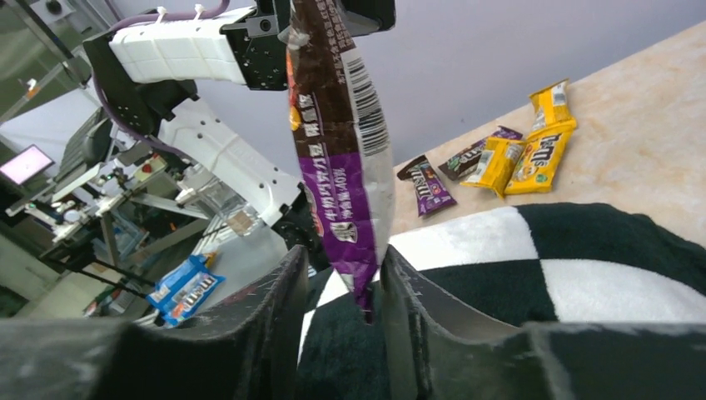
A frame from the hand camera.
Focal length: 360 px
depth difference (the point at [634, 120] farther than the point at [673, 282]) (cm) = 27.0
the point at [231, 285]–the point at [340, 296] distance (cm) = 55.1
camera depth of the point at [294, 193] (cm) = 50.6
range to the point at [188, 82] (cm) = 46.6
